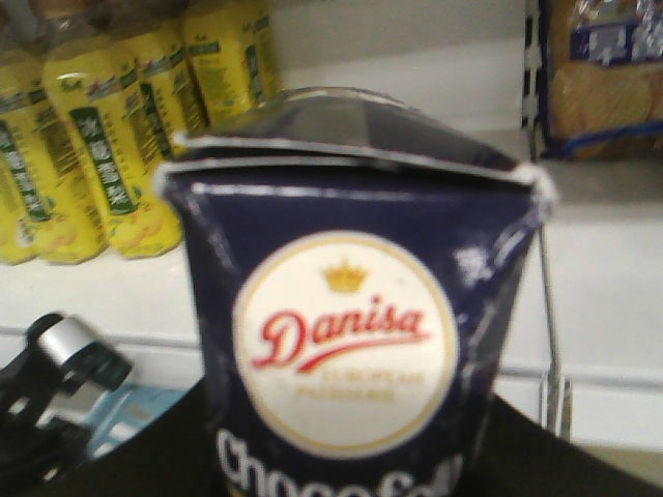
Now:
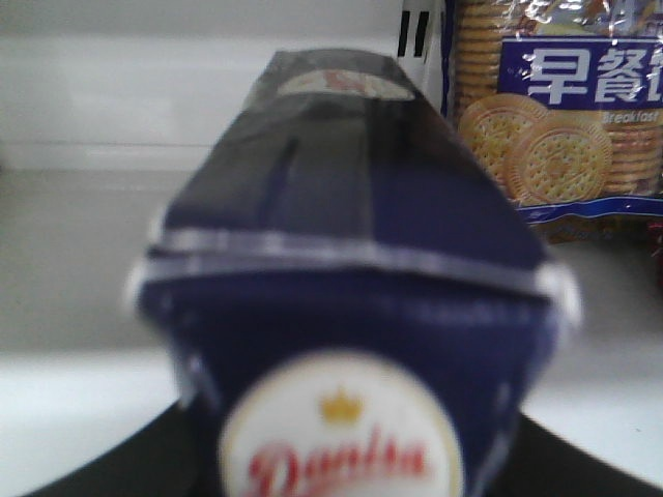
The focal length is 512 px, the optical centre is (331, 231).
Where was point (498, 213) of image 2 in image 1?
moved
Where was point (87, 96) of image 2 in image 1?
hidden
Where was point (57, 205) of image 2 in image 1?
hidden
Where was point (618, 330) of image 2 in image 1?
[639, 197]
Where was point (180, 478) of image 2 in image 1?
on the gripper
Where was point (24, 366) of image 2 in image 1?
hidden
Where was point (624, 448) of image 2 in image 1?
[605, 238]
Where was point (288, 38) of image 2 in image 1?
[450, 43]
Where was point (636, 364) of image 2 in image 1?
[639, 210]
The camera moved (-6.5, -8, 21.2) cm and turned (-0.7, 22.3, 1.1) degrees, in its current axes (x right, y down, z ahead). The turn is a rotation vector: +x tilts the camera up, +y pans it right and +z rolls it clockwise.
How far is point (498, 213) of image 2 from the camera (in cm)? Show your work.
In image 1: it moved, so can't triangulate
Depth by eye ≈ 6.4 cm
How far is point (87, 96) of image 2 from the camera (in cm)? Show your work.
In image 1: hidden, so can't triangulate
Depth by eye ≈ 33.7 cm
